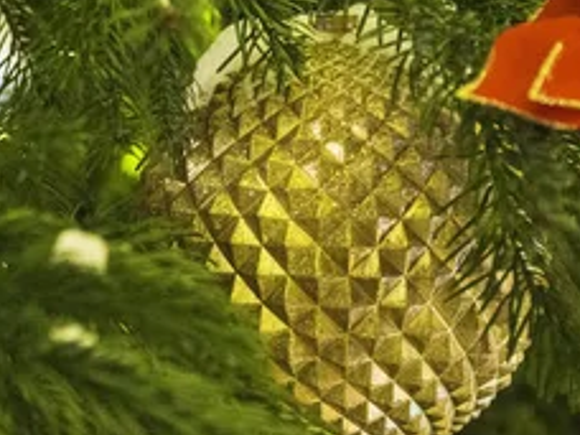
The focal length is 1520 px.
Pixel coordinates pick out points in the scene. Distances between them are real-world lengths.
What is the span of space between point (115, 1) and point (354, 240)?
104mm

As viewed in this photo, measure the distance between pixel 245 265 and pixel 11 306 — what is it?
0.13m

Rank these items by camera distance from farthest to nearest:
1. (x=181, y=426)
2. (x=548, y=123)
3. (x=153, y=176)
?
(x=153, y=176) > (x=548, y=123) > (x=181, y=426)

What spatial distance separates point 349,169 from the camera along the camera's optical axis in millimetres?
449

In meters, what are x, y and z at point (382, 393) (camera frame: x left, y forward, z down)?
(-0.03, 0.46, 0.05)

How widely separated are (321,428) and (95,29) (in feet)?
0.42

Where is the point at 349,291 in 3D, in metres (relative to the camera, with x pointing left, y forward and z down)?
(-0.02, 0.45, 0.02)

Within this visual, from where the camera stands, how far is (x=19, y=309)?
1.10ft

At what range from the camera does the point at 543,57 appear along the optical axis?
1.32ft

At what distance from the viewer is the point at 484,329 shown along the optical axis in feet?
1.45

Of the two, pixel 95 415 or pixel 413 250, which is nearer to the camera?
pixel 95 415

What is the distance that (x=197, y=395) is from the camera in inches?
13.3

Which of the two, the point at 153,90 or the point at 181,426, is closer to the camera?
the point at 181,426

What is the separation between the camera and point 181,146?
1.51ft

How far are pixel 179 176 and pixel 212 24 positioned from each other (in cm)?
6

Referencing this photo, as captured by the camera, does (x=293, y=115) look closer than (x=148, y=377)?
No

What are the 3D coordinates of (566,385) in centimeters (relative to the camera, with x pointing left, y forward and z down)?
(-8, 43, 5)

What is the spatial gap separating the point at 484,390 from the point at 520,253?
89mm

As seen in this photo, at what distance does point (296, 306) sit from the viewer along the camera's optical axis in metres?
0.45

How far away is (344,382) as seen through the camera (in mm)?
459

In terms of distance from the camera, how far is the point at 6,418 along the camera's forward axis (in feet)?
1.08

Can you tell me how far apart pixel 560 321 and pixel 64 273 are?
0.15 m

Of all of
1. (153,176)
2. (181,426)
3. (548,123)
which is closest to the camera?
(181,426)
